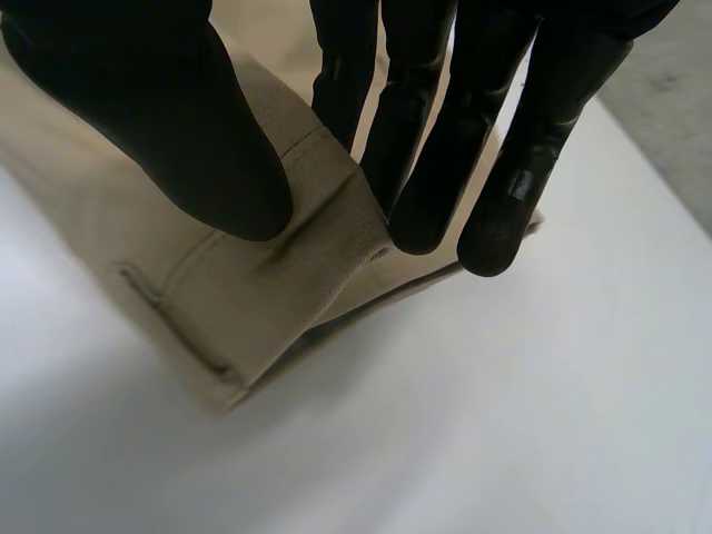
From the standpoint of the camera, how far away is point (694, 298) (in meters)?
0.499

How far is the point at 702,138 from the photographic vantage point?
57.0 centimetres

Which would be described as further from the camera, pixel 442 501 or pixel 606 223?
pixel 606 223

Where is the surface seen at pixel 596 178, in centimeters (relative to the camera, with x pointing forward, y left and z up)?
(51.4, -28.9, 10.0)

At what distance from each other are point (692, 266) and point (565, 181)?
0.709 ft

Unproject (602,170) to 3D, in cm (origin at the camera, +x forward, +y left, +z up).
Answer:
(53.0, -30.5, 11.3)

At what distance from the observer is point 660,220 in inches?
21.44

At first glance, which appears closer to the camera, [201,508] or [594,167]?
[201,508]

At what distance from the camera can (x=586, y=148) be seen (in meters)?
0.540

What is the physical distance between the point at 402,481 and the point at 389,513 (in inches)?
0.65

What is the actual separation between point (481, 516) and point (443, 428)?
0.157 ft

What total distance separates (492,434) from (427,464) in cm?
5.0

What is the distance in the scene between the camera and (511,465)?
0.252 m

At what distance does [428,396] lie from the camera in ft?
0.804

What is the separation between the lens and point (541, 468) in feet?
0.855

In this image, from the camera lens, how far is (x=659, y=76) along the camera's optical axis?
0.581m

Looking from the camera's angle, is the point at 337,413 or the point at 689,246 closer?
the point at 337,413
